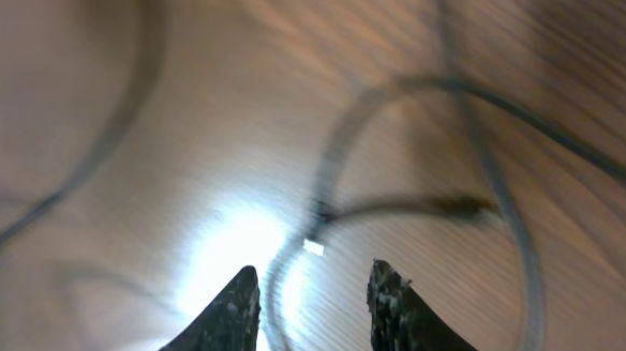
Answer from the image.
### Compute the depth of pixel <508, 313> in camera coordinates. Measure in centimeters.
Roughly 19.9 centimeters from the viewpoint.

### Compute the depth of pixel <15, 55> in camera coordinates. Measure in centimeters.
Roughly 23.7 centimeters from the viewpoint.

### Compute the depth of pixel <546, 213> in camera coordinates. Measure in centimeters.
Roughly 19.4 centimeters from the viewpoint.

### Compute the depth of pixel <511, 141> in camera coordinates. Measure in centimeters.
Roughly 19.5 centimeters from the viewpoint.

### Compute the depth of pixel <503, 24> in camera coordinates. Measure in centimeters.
Roughly 19.3 centimeters from the viewpoint.

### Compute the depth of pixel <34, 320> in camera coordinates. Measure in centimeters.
Roughly 24.4 centimeters from the viewpoint.

